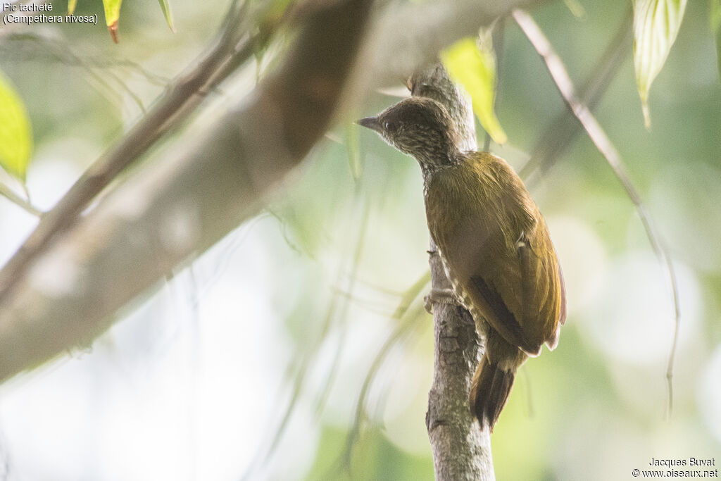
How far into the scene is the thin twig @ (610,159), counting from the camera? By my estimate, the thin twig @ (610,159) is 15.1 in from the camera.
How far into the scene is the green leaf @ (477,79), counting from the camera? By my estimate, the green leaf @ (477,79) is 14.8 in from the camera.
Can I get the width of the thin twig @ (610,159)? The estimated width of the thin twig @ (610,159) is 0.2 in.
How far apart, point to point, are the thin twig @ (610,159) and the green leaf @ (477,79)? The thin twig @ (610,159) and the green leaf @ (477,79) sit about 2.5 in from each other.
